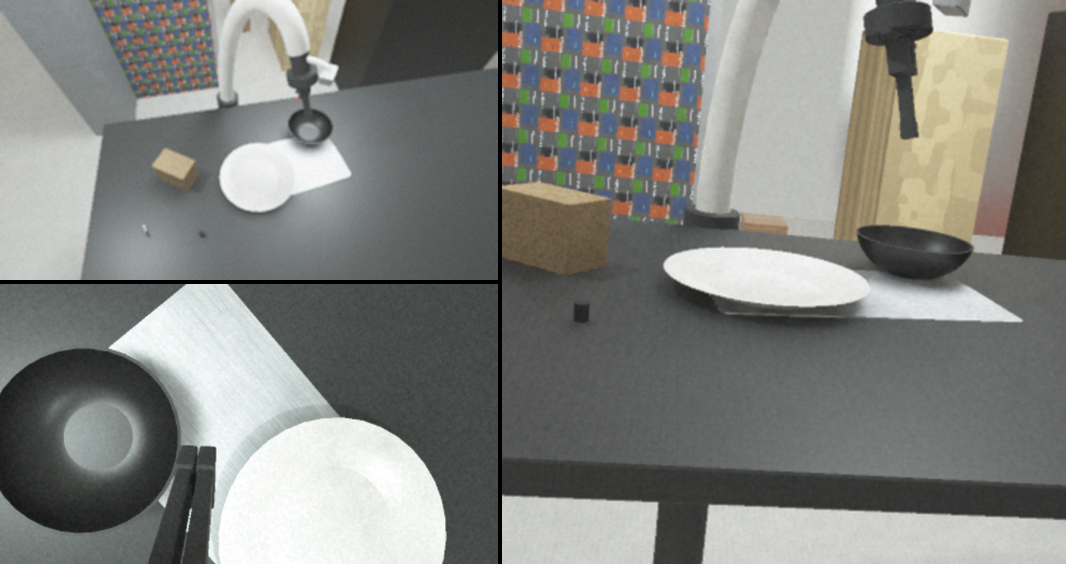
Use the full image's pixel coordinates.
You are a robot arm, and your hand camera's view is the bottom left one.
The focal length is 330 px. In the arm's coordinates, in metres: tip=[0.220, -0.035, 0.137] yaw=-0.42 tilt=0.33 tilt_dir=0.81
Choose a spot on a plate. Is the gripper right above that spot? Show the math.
Plate: pixel (334, 521)
Going straight down, the gripper lands at: (190, 437)
Error right in the image ≈ 0.157 m
Error up in the image ≈ -0.087 m
Image right, in the arm's axes = (cos(yaw), sin(yaw)) = (cos(-0.42), sin(-0.42)) = (0.913, -0.408)
Image up, in the arm's axes = (-sin(yaw), cos(yaw)) = (0.408, 0.913)
Move = error right * image right + error up * image up = 0.157 * (0.913, -0.408) + (-0.087) * (0.408, 0.913) = (0.108, -0.143) m
New position = tip + move = (0.220, -0.035) + (0.108, -0.143) = (0.328, -0.178) m
Length of the move = sqrt(0.108^2 + (-0.143)^2) = 0.179 m
Lined up (within 0.02 m)? 0.179 >= 0.02, so no
